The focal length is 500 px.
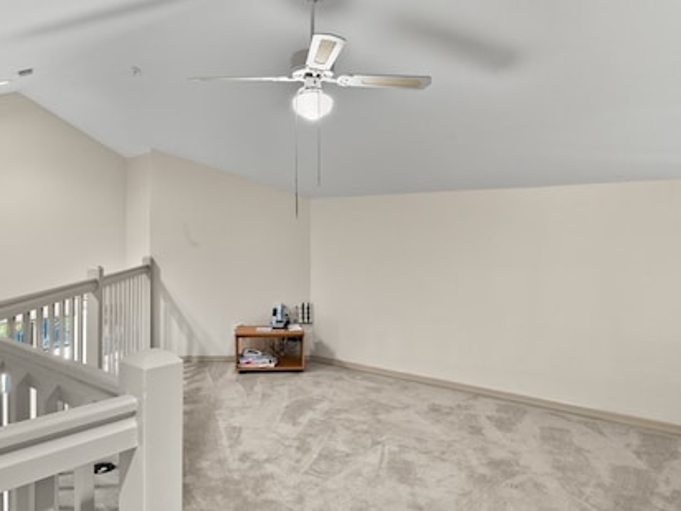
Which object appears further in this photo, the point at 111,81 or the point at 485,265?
the point at 485,265

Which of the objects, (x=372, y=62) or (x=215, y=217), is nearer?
(x=372, y=62)

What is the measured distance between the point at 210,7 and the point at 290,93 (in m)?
0.92

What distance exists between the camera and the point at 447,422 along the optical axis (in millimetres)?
3851

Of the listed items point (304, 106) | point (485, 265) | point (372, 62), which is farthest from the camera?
point (485, 265)

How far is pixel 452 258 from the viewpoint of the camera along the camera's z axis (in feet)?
15.3

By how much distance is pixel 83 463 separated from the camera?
0.81m

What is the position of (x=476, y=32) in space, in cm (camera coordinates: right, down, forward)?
(67, -111, 246)

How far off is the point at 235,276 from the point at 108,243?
1.58 meters

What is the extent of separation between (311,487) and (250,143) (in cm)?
284

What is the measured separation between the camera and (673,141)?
3.16 meters

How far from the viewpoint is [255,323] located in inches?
217

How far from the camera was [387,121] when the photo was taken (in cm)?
354

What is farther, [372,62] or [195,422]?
[195,422]

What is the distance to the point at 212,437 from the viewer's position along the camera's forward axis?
3415 millimetres

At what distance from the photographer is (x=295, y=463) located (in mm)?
3078

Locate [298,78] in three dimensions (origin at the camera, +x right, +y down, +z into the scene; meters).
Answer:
(-0.20, -0.82, 2.24)

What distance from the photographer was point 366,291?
5198 mm

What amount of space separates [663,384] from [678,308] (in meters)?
0.56

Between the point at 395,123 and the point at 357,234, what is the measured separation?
6.03ft

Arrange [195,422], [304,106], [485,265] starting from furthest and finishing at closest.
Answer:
[485,265] > [195,422] > [304,106]

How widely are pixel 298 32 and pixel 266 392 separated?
3.01 metres

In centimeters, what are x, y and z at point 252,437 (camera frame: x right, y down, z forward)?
(-62, 125, 344)
